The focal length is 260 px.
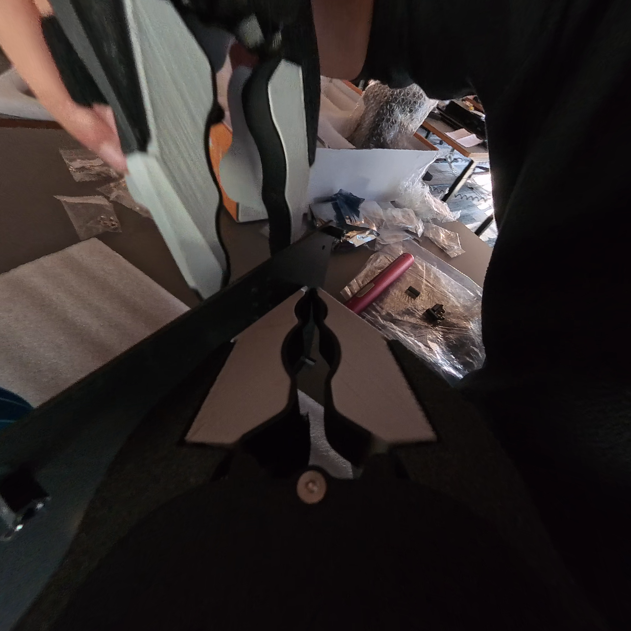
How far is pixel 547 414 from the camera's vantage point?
159 mm

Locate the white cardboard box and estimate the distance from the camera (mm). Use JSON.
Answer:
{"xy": [368, 174], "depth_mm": 367}

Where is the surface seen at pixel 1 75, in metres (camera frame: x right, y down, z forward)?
(-0.387, -0.296, 0.327)

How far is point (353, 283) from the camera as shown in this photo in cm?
30.6

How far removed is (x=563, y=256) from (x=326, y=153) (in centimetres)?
24.8

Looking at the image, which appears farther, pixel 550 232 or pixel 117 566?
pixel 550 232

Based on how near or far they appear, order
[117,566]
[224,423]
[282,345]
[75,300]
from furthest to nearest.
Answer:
[75,300]
[282,345]
[224,423]
[117,566]

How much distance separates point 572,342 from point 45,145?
0.52 meters

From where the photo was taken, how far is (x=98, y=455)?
0.07 m

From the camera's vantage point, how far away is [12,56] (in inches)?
3.54

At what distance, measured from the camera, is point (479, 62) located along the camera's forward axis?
180 millimetres

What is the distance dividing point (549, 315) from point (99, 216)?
38.3 centimetres

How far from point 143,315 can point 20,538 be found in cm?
17.5

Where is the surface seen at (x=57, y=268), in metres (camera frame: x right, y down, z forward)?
(-0.213, -0.039, 0.218)

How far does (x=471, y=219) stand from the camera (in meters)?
3.02

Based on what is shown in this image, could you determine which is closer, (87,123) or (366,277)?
(87,123)

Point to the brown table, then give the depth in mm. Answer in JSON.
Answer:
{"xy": [31, 191], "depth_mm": 258}

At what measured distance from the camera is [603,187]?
0.13 metres

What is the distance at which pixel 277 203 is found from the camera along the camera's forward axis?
0.433ft
